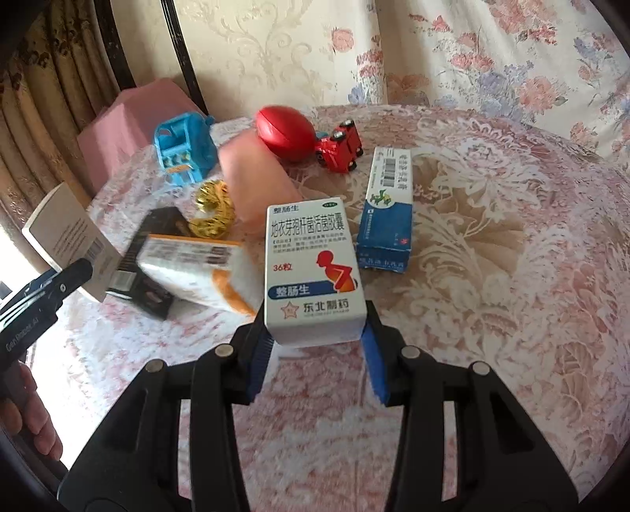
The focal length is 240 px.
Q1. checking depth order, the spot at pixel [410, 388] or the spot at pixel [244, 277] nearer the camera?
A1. spot at pixel [410, 388]

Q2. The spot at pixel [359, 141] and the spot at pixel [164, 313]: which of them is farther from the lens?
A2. spot at pixel [359, 141]

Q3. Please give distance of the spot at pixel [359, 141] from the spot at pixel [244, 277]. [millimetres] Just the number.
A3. 181

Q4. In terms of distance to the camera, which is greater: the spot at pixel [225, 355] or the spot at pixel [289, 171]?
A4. spot at pixel [289, 171]

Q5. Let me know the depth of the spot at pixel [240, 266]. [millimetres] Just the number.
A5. 108

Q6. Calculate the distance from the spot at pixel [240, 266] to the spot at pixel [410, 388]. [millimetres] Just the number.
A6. 87

